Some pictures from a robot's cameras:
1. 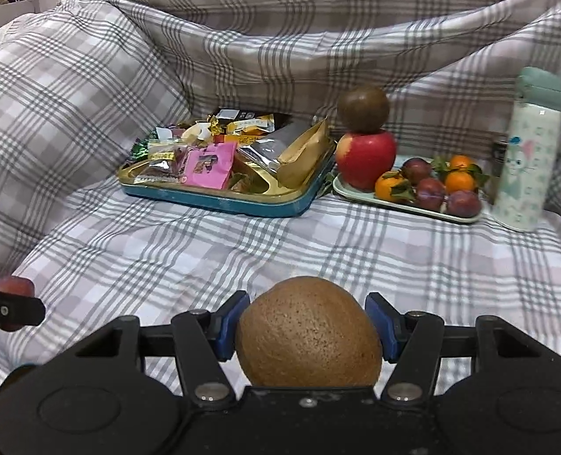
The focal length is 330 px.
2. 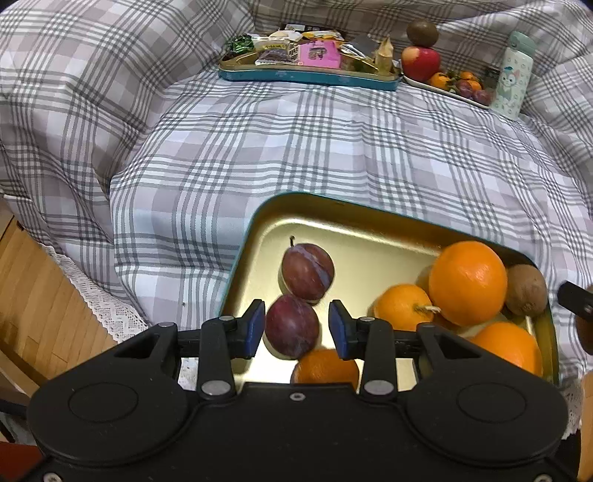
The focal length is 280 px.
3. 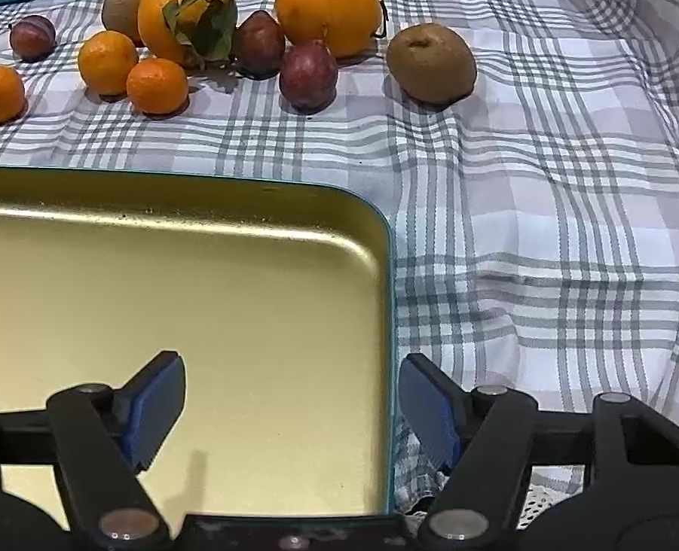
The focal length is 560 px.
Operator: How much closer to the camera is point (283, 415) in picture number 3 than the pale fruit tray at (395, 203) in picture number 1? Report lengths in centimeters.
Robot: 11.9cm.
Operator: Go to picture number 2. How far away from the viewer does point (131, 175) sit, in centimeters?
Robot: Around 26.4cm.
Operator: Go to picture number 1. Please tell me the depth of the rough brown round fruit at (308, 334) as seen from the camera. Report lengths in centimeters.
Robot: Around 9.5cm.
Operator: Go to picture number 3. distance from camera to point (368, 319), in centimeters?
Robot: Around 27.3cm.
